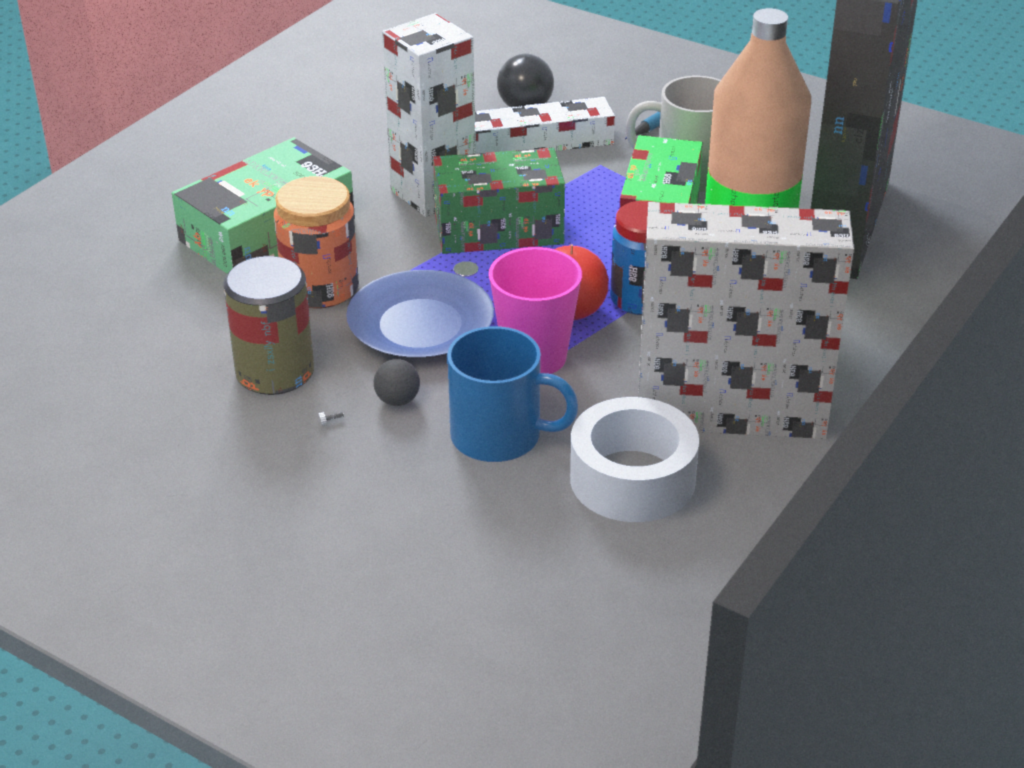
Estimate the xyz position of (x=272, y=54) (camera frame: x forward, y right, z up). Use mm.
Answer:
(2102, -296, 407)

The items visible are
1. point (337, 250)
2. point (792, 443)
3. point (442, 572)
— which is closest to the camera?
point (442, 572)

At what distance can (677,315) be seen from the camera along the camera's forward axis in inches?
57.32

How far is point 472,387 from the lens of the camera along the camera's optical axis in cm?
145.7

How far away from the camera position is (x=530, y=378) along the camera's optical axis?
57.67 inches

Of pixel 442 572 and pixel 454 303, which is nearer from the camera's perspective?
pixel 442 572

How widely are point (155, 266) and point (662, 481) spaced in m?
0.621

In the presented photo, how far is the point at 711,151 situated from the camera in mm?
1573

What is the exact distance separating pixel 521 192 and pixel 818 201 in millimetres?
296

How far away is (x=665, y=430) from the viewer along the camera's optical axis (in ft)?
4.868

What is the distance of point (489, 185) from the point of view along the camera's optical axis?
5.648 ft

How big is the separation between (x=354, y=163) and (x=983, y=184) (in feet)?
2.273

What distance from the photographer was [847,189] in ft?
5.453

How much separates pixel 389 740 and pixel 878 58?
2.535 ft

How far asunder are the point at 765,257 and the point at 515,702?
0.422m

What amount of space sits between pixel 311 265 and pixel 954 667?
0.701m

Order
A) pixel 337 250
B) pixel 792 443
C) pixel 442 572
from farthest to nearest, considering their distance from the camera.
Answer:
1. pixel 337 250
2. pixel 792 443
3. pixel 442 572

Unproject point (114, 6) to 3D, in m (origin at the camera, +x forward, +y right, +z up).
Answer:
(3.069, -0.717, 0.681)

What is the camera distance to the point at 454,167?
5.738 feet

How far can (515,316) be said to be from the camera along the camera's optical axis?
154.8cm

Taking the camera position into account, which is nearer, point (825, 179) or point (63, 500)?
point (63, 500)

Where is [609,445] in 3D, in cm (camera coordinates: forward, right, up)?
(150.5, 8.6, -5.4)
